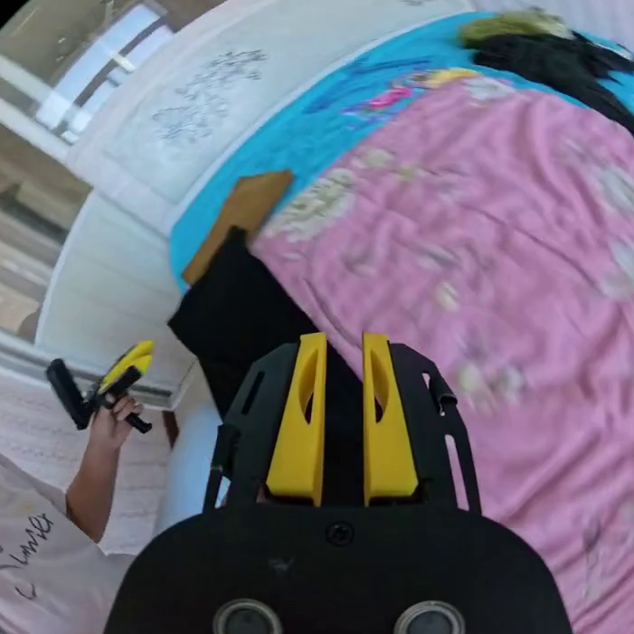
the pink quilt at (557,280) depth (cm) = 20.0
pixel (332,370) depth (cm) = 30.4
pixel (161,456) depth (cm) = 113.4
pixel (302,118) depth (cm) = 68.2
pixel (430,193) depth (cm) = 33.1
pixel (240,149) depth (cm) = 79.4
